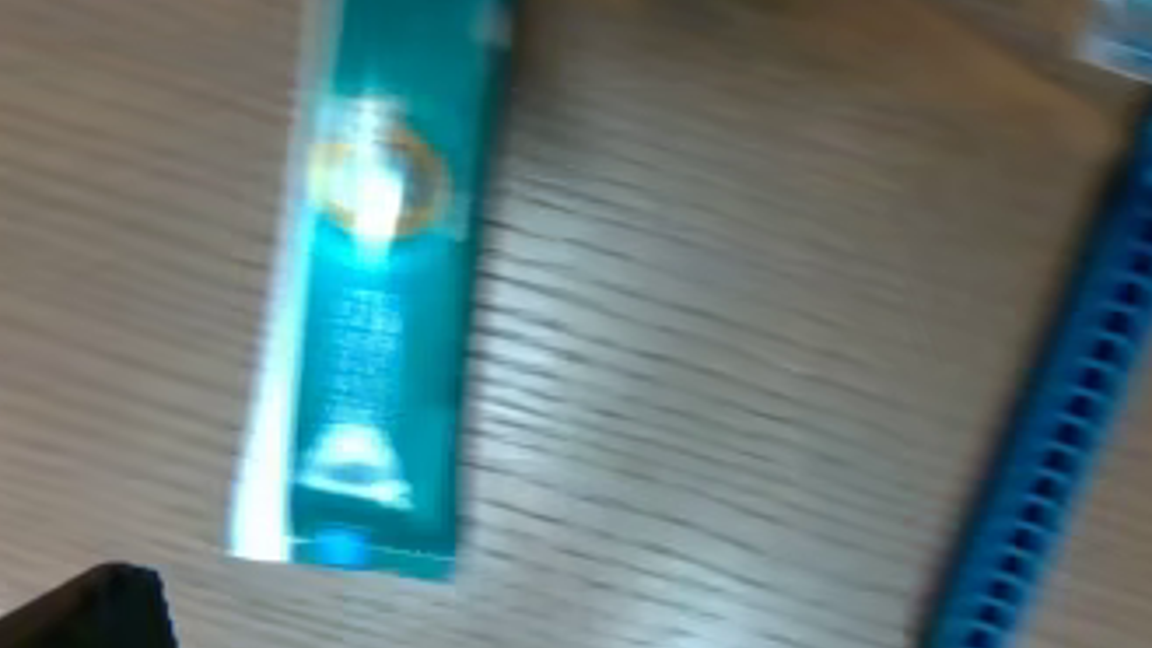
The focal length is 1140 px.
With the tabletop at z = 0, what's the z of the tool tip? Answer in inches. roughly 2.9 in
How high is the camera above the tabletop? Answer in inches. roughly 6.1 in
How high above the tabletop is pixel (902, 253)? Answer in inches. roughly 0.0 in
